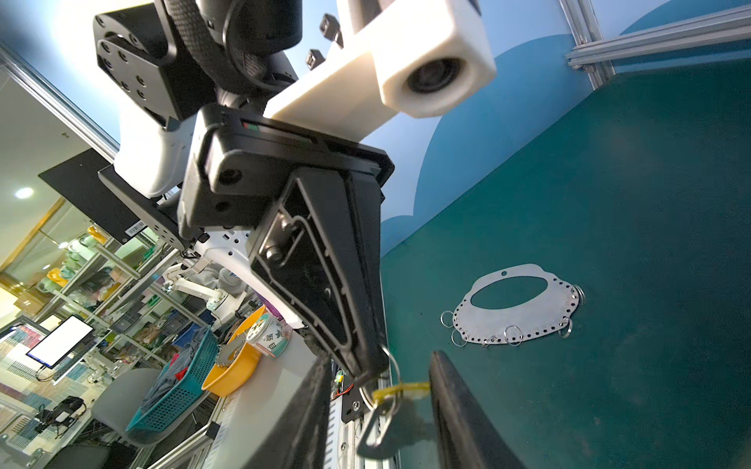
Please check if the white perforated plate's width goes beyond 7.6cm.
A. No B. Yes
B
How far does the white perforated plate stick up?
1.5cm
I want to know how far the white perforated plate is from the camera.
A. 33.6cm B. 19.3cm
A
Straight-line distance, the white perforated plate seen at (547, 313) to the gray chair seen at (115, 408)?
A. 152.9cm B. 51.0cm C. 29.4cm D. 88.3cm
A
